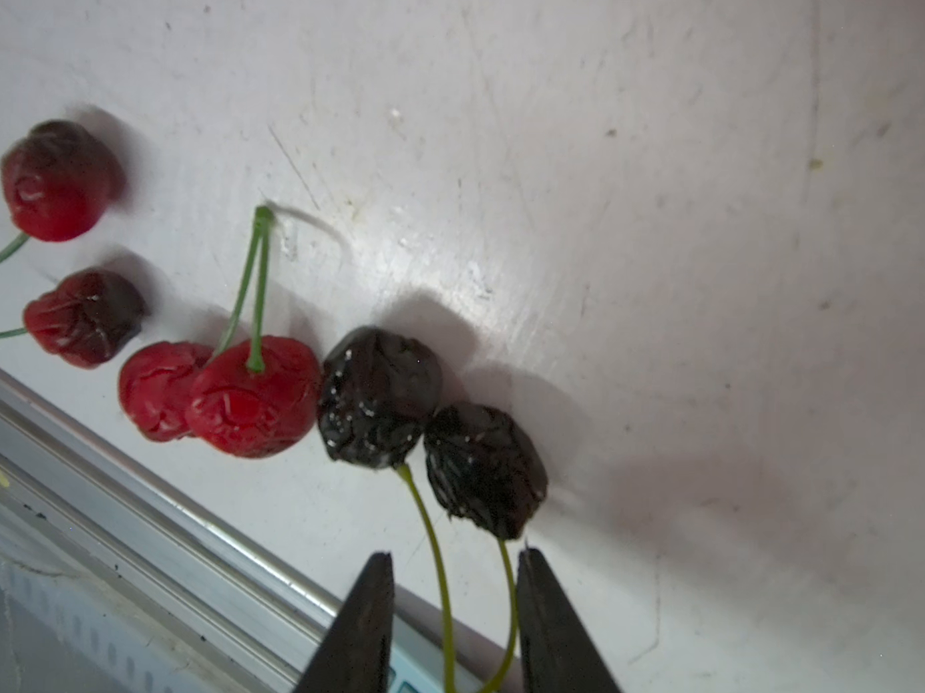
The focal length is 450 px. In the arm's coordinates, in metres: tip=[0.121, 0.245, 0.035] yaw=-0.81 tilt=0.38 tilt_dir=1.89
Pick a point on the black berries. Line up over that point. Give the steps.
Black berries: at (378, 398)
Going straight down, the gripper lands at: (484, 496)
Gap right in the image: about -0.016 m
Gap up in the image: about 0.036 m
Image right, in the arm's axes = (cos(yaw), sin(yaw)) = (cos(-0.81), sin(-0.81)) = (0.689, -0.724)
Image up, in the arm's axes = (-sin(yaw), cos(yaw)) = (0.724, 0.689)
Move = gap right * image right + gap up * image up = -0.016 * (0.689, -0.724) + 0.036 * (0.724, 0.689) = (0.015, 0.036) m
New position = tip + move = (0.121, 0.245) + (0.015, 0.036) = (0.136, 0.281) m
Distance to move = sqrt(0.015^2 + 0.036^2) = 0.039 m
Lined up to begin with (within 0.02 m)? 0.039 >= 0.02, so no
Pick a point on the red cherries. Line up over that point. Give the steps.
Red cherries: at (249, 398)
Going straight down, the gripper lands at: (484, 496)
Gap right in the image: about -0.050 m
Gap up in the image: about 0.028 m
Image right, in the arm's axes = (cos(yaw), sin(yaw)) = (cos(-0.81), sin(-0.81)) = (0.689, -0.724)
Image up, in the arm's axes = (-sin(yaw), cos(yaw)) = (0.724, 0.689)
Move = gap right * image right + gap up * image up = -0.050 * (0.689, -0.724) + 0.028 * (0.724, 0.689) = (-0.014, 0.055) m
New position = tip + move = (0.121, 0.245) + (-0.014, 0.055) = (0.107, 0.300) m
Distance to move = sqrt((-0.014)^2 + 0.055^2) = 0.057 m
Lined up to begin with (within 0.02 m)? 0.057 >= 0.02, so no
